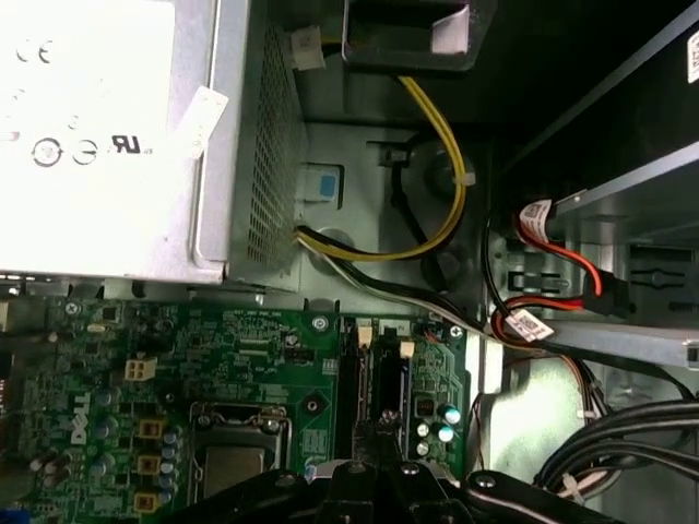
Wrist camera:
Question: What's farther from the viewpoint: the surface at x=327, y=67 or the surface at x=229, y=442?
Answer: the surface at x=229, y=442

Question: please estimate depth for the surface at x=436, y=157
Answer: 249mm

Question: How far does the surface at x=62, y=509 lie from the point of view of this shot?
Answer: 221mm

Question: Looking at this photo, what's the depth of the surface at x=634, y=404?
Answer: 183mm

Question: The surface at x=519, y=438 to the surface at x=327, y=67, how far?
Answer: 219mm

Question: The surface at x=178, y=472 is how far from the camera?
Answer: 220mm

